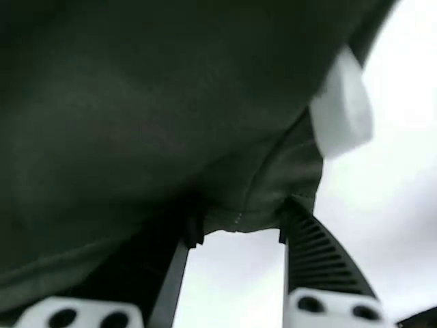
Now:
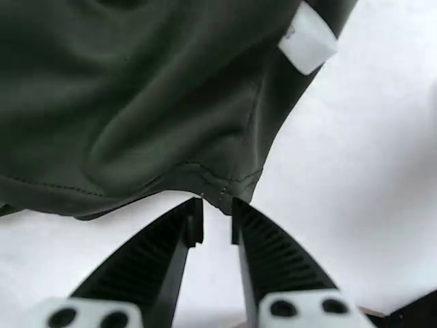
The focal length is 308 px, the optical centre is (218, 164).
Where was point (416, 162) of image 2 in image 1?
out of view
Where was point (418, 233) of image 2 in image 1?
[429, 267]
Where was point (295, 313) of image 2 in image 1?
on the gripper
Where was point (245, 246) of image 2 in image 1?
on the gripper
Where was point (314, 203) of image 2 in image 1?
hidden
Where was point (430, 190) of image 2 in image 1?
out of view
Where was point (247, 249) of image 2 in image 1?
on the gripper
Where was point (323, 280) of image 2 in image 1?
on the gripper
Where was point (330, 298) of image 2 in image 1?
on the gripper
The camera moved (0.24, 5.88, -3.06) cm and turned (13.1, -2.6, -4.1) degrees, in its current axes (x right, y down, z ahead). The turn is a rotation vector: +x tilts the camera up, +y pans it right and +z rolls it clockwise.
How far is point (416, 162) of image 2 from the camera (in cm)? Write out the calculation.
In image 1: out of view, so can't triangulate
Estimated depth ≈ 15.4 cm
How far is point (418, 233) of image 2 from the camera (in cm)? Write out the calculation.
In image 1: (429, 267)
Lens distortion: small
With the camera's turn undone = (429, 267) rotated by (-13.1, 2.6, 4.1) degrees = (466, 378)
Disparity in y = 378 − 233 = 145 px
Pixels from centre = 378 − 164 = 214 px
Depth = (focal length × move down − pixels from centre × move ahead) ÷ disparity = (308 × 5.88 − 214 × (-3.06)) ÷ 145 = (1811.04 − (-654.84)) ÷ 145 = 2465.88 ÷ 145 = 17.0 cm
